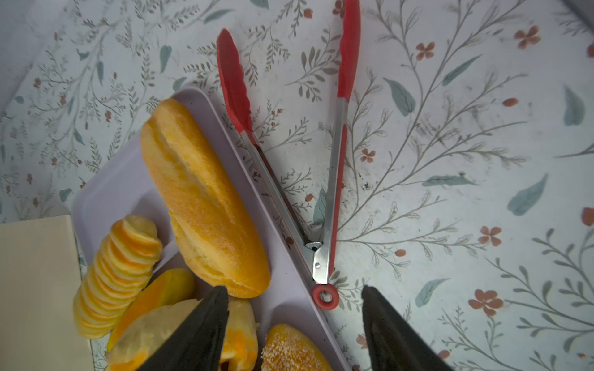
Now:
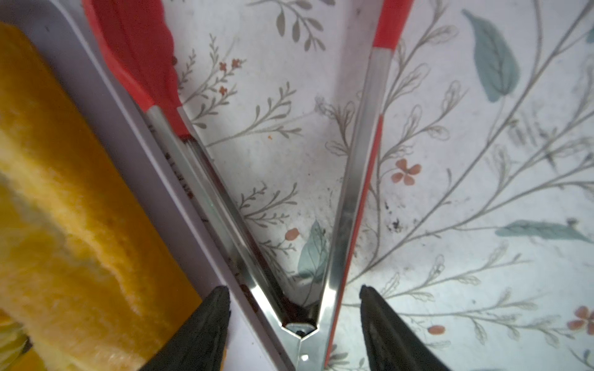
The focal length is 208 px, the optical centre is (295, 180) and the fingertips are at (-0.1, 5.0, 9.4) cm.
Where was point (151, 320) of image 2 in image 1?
[238, 228]
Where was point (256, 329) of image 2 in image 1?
[292, 262]
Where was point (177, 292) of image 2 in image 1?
[248, 221]
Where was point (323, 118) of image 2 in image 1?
[322, 132]
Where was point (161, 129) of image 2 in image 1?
[246, 141]
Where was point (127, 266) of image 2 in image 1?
[229, 201]
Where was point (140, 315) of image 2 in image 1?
[234, 224]
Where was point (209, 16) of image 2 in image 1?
[267, 91]
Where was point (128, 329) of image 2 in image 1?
[229, 229]
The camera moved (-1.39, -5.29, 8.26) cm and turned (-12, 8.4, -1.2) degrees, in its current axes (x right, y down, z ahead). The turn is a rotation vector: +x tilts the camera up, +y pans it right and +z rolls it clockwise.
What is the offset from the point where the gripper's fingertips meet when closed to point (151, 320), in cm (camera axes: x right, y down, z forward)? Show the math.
Same point in image 1: (238, 228)
Lens distortion: small
Corrected for the turn = (238, 228) rotated by (12, -8.4, 1.2) degrees = (205, 183)
Shift in y = 183 - 320 = -137 px
Pixels from centre = 183 - 180 = 3 px
Depth = (focal length · move down - pixels from centre · move ahead) / shift = (208 · (-5.29) - 3 · 8.26) / (-137) = (-1100.32 - 24.78) / (-137) = -1125.1 / (-137) = 8.2 cm
Right of the camera ≈ -5.7 cm
Down from the camera ≈ 5.2 cm
Offset = (right, down, depth) - fingertips = (-5.7, 5.2, 8.2) - (-0.1, 5.0, 9.4) = (-5.6, 0.2, -1.2) cm
Between the fingers? no
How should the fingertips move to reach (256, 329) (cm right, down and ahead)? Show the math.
Same point in image 1: (292, 262)
Lens distortion: small
Corrected for the turn = (292, 262) rotated by (12, -8.4, 1.2) degrees = (261, 215)
Shift in y = 215 - 329 = -114 px
Pixels from centre = 215 - 180 = 35 px
Depth = (focal length · move down - pixels from centre · move ahead) / shift = (208 · (-5.29) - 35 · 8.26) / (-114) = (-1100.32 - 289.1) / (-114) = -1389.42 / (-114) = 12.2 cm
Right of the camera ≈ -2.3 cm
Down from the camera ≈ 8.2 cm
Offset = (right, down, depth) - fingertips = (-2.3, 8.2, 12.2) - (-0.1, 5.0, 9.4) = (-2.2, 3.2, 2.8) cm
Between the fingers? no
